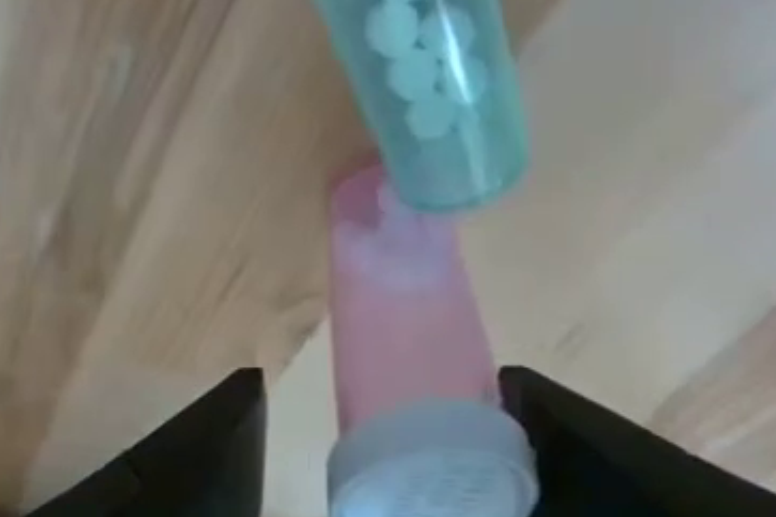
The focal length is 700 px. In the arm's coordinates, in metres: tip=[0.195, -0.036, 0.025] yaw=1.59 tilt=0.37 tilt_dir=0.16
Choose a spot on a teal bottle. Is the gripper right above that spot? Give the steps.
Teal bottle: pixel (400, 37)
Going straight down, the gripper lands at: (380, 400)
Error right in the picture ≈ 0.002 m
Error up in the picture ≈ 0.052 m
Picture right, in the arm's axes = (cos(yaw), sin(yaw)) = (cos(1.59), sin(1.59)) = (-0.019, 1.000)
Picture up, in the arm's axes = (-sin(yaw), cos(yaw)) = (-1.000, -0.019)
Move = error right × picture right + error up × picture up = 0.002 × (-0.019, 1.000) + 0.052 × (-1.000, -0.019) = (-0.052, 0.001) m
Goal = tip + move = (0.195, -0.036) + (-0.052, 0.001) = (0.143, -0.035) m
Length of the move = √((-0.052)² + 0.001²) = 0.052 m
Lined up (within 0.02 m)? 0.052 ≥ 0.02, so no
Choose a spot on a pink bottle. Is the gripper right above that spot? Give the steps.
Pink bottle: pixel (407, 351)
Going straight down, the gripper lands at: (380, 400)
Error right in the picture ≈ 0.002 m
Error up in the picture ≈ 0.018 m
Picture right, in the arm's axes = (cos(yaw), sin(yaw)) = (cos(1.59), sin(1.59)) = (-0.019, 1.000)
Picture up, in the arm's axes = (-sin(yaw), cos(yaw)) = (-1.000, -0.019)
Move = error right × picture right + error up × picture up = 0.002 × (-0.019, 1.000) + 0.018 × (-1.000, -0.019) = (-0.018, 0.002) m
Goal = tip + move = (0.195, -0.036) + (-0.018, 0.002) = (0.177, -0.034) m
Length of the move = √((-0.018)² + 0.002²) = 0.018 m
Lined up (within 0.02 m)? 0.018 < 0.02, so yes
